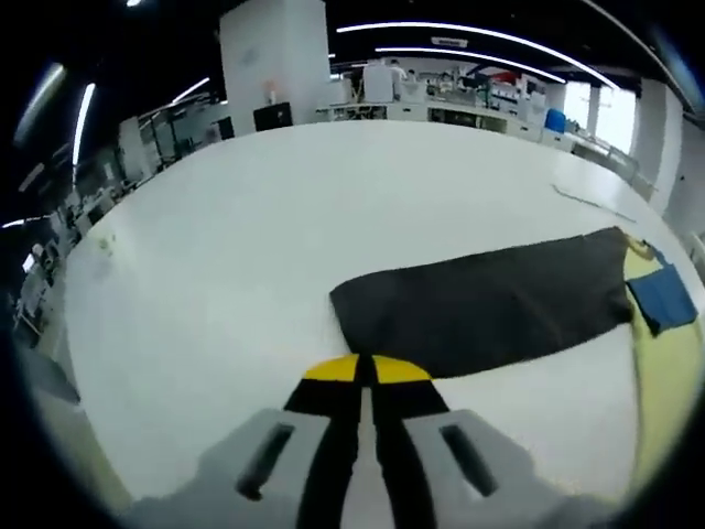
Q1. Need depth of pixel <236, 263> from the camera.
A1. Close to 221 mm.

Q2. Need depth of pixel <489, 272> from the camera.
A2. Close to 181 mm.

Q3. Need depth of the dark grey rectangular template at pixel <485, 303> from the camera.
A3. Close to 159 mm.

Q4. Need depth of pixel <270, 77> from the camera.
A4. Close to 1724 mm.

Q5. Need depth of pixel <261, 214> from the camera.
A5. Close to 297 mm.

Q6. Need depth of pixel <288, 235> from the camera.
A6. Close to 252 mm.

